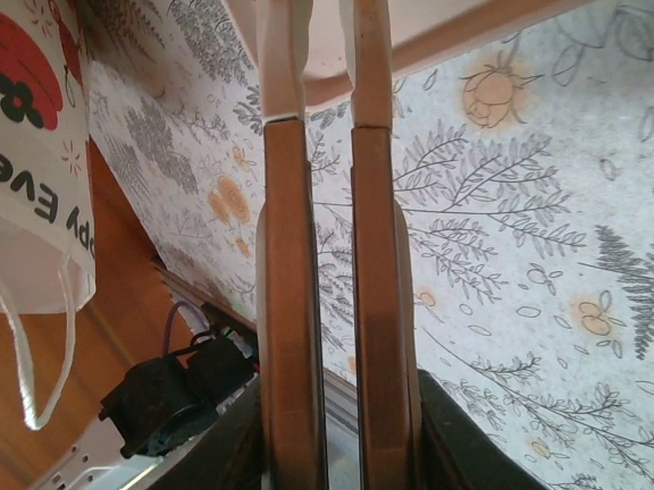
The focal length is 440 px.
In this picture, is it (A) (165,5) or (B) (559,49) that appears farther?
(A) (165,5)

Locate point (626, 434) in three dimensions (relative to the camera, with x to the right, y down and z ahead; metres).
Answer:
(0.112, 0.071, 0.162)

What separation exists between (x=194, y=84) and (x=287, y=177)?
23.2 centimetres

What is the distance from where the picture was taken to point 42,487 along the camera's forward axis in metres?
0.413

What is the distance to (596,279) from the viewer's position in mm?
137

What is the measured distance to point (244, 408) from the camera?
0.261 feet

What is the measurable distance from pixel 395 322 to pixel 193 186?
34.3 centimetres

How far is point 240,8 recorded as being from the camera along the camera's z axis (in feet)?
0.598

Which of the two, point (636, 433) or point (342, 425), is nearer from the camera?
point (636, 433)

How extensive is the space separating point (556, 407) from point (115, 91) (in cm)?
42.7

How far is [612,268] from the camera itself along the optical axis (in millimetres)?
131

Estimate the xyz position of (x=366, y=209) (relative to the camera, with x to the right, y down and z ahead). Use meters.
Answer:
(0.007, -0.006, 0.077)

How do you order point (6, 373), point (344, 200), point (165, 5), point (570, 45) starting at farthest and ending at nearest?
1. point (6, 373)
2. point (165, 5)
3. point (344, 200)
4. point (570, 45)

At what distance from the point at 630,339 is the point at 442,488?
106 millimetres

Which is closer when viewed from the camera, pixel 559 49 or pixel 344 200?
pixel 559 49

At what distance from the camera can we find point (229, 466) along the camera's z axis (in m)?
0.067

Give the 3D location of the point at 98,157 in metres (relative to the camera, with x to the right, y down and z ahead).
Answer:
(-0.345, -0.133, 0.667)

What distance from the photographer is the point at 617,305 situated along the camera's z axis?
0.446 feet

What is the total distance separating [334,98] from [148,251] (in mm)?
658

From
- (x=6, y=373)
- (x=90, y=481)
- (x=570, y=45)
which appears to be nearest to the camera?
(x=570, y=45)

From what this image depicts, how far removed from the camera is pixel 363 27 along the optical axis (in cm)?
8.0

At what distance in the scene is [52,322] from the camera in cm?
67.0

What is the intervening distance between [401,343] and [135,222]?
73.2 cm
